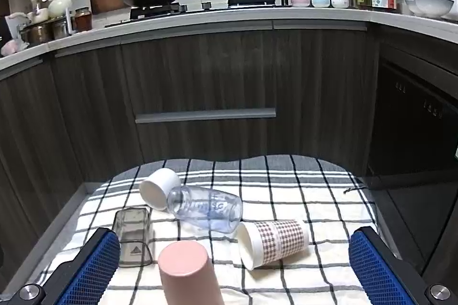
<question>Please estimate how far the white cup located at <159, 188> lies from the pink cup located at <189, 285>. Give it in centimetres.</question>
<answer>About 26.3 centimetres, straight-line.</answer>
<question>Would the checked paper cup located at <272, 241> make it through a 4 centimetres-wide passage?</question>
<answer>no</answer>
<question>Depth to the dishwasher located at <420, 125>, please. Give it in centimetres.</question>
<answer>71.4 centimetres or so.</answer>
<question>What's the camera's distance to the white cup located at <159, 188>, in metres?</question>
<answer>Its depth is about 0.531 metres.</answer>
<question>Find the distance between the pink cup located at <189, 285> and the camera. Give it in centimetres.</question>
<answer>About 29.5 centimetres from the camera.</answer>
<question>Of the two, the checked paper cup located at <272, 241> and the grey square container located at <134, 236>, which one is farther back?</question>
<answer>The grey square container sits farther back.</answer>
